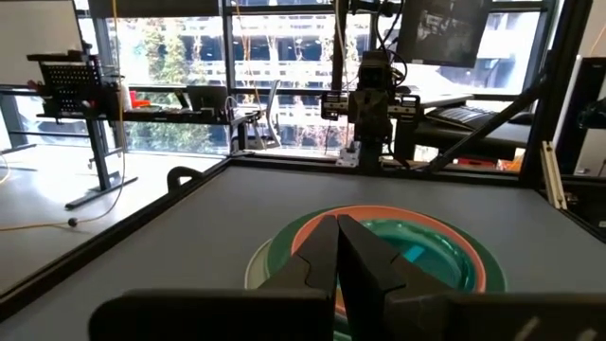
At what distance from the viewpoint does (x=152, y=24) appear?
123.55 inches

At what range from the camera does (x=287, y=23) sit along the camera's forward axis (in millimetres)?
2996

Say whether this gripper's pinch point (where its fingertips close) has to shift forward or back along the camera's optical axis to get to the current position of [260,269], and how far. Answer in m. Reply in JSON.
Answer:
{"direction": "forward", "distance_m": 0.269}

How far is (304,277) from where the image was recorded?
63 millimetres

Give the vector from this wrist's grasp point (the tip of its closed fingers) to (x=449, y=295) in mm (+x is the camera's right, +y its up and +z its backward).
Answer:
(8, 4, 71)

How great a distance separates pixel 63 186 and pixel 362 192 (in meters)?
3.354

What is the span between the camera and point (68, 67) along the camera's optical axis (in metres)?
2.050

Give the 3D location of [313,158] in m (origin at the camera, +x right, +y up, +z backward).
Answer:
(0.022, 0.040, -0.817)

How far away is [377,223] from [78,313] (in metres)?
0.349

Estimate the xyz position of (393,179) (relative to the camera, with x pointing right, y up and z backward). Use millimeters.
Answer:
(208, -13, -727)

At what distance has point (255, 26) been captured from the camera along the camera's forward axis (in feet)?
10.004

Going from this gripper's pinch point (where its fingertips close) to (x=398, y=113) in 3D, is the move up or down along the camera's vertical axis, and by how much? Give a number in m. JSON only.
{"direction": "up", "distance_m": 0.133}

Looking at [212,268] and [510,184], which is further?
[510,184]

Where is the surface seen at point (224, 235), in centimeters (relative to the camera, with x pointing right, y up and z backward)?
(-12.5, -9.5, -47.5)

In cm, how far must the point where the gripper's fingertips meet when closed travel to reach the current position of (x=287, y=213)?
44.3

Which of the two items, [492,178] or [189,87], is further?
[189,87]

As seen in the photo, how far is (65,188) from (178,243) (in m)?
3.238

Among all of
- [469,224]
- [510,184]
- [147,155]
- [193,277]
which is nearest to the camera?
[193,277]

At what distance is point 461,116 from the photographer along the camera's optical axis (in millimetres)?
1027

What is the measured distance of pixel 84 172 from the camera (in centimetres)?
327.9

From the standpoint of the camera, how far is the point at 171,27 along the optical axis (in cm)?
313.2

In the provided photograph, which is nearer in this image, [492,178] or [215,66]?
[492,178]

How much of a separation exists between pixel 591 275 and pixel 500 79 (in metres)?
3.177

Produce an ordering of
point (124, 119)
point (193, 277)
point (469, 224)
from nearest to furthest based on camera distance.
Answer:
point (193, 277) < point (469, 224) < point (124, 119)

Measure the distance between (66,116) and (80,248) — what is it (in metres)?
2.341

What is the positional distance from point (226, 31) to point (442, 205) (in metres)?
3.085

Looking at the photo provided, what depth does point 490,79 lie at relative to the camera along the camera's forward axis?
2982 millimetres
